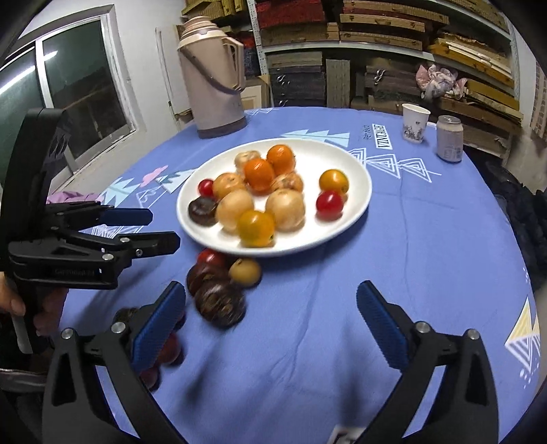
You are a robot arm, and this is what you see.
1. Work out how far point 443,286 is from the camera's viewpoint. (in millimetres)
150 mm.
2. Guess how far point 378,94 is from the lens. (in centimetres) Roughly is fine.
101 cm.
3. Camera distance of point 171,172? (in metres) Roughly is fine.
0.42 m.
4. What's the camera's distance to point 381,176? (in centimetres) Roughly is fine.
29 cm.
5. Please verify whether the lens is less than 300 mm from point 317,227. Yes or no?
Yes.
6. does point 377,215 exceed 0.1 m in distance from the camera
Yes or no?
Yes.
